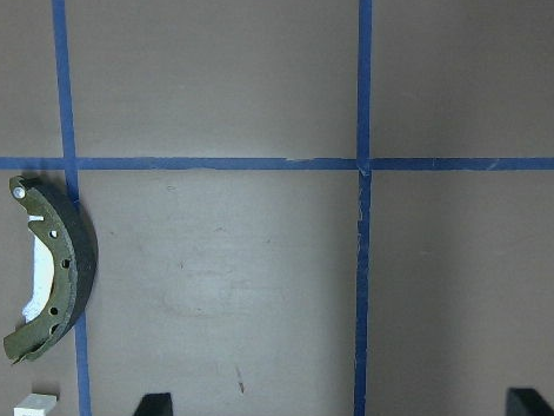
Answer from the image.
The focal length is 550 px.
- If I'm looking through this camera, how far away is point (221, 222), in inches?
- 17.8 in
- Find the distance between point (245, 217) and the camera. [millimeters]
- 450 mm
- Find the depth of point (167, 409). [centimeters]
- 14.0 cm
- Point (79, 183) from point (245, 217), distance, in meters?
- 0.139 m
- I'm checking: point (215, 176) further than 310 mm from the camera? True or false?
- True
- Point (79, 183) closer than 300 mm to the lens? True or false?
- False
